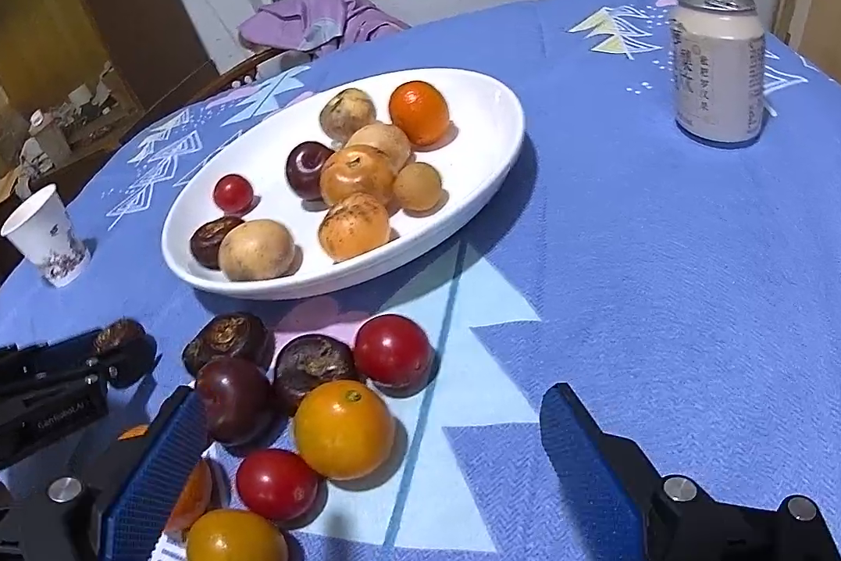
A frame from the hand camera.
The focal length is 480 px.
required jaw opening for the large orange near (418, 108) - 4.6 cm
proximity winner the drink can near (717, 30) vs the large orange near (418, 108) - The drink can
